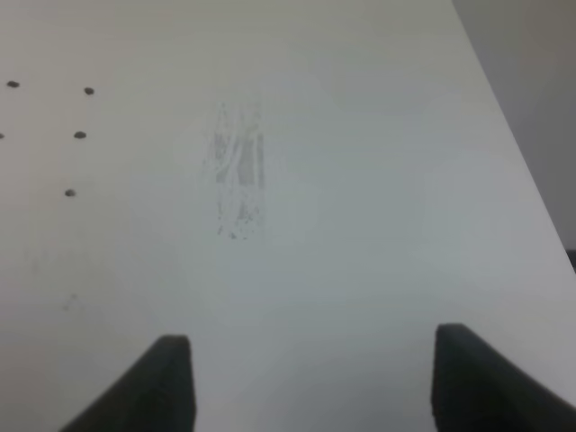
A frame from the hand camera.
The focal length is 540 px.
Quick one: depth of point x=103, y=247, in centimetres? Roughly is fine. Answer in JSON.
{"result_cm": 42}
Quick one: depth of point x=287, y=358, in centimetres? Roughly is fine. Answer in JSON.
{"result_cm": 37}
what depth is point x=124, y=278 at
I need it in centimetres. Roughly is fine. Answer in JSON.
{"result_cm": 40}
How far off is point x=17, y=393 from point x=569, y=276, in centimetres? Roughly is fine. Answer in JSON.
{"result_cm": 40}
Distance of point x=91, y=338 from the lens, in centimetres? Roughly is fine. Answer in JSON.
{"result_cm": 37}
